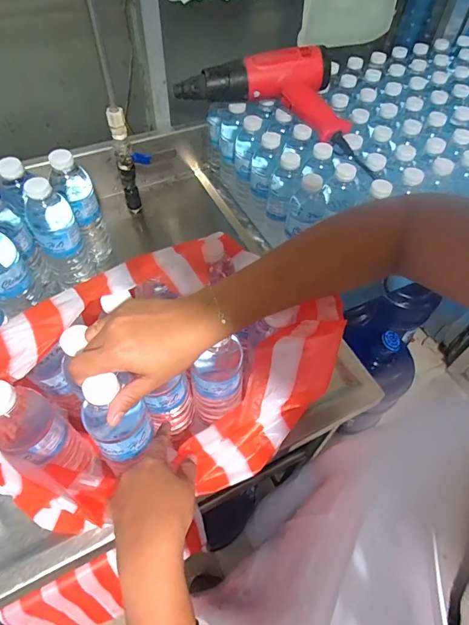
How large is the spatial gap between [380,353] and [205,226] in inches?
26.39

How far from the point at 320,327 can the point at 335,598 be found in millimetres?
208

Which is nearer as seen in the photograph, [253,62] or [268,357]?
[268,357]

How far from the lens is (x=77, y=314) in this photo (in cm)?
38.9

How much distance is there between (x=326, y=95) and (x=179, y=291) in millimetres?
586

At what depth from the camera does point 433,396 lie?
160.2cm

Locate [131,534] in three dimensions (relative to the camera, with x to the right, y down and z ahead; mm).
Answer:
(-83, 177, 313)

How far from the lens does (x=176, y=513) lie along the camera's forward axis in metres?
0.327

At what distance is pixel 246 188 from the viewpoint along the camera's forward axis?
0.773 metres

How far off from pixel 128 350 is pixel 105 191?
1.866 feet

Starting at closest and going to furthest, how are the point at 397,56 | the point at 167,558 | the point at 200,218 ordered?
the point at 167,558, the point at 200,218, the point at 397,56

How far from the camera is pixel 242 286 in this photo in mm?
358

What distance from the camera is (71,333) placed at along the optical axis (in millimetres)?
383

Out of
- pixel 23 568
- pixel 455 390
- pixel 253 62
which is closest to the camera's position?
pixel 23 568

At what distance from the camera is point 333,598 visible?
249mm

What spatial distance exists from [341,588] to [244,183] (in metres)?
0.680

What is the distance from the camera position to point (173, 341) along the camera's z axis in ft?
1.111

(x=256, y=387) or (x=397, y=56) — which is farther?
(x=397, y=56)

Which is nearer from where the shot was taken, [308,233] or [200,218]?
[308,233]

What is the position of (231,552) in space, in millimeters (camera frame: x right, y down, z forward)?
(-9, 759, 1242)

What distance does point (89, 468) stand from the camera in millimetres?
505

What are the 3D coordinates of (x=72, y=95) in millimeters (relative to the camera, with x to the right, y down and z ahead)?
(-299, -401, 724)

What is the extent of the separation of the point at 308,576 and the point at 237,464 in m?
0.165
